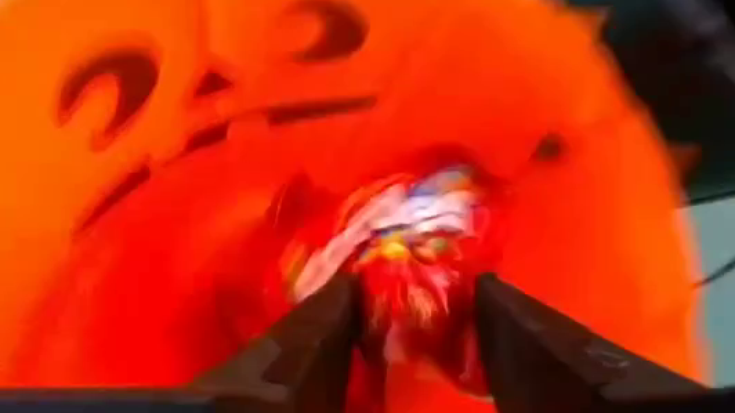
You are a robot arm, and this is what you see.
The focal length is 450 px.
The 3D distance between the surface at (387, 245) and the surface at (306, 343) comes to 1.4 inches.
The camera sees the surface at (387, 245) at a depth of 3.9 inches.
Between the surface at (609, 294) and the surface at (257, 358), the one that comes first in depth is the surface at (257, 358).
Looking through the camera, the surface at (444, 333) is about 3.7 inches away.
